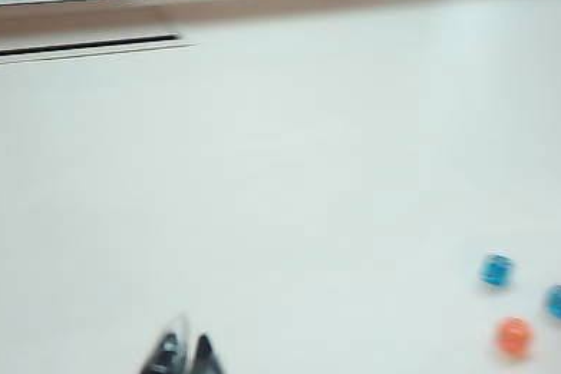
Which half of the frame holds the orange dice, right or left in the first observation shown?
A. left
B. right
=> B.
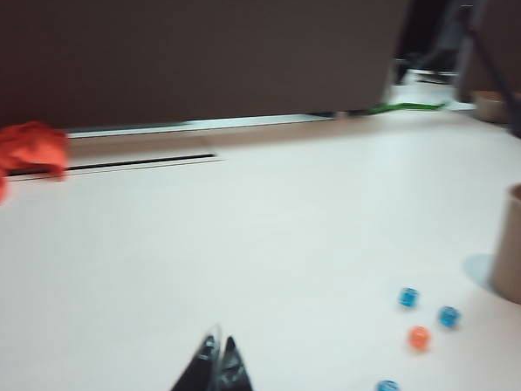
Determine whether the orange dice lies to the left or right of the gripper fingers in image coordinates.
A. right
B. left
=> A.
